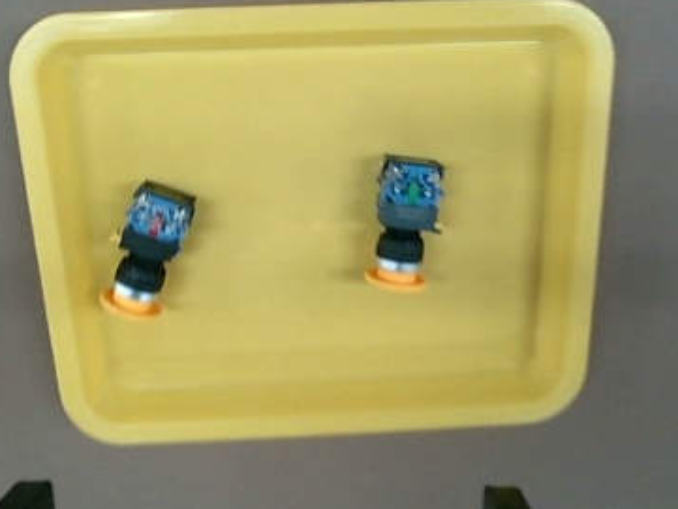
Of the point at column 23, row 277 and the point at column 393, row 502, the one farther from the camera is the point at column 393, row 502.
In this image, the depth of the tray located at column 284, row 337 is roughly 48.0 cm.
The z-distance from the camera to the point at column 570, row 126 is 43.1 cm.
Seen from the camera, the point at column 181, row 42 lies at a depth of 40.1 cm.
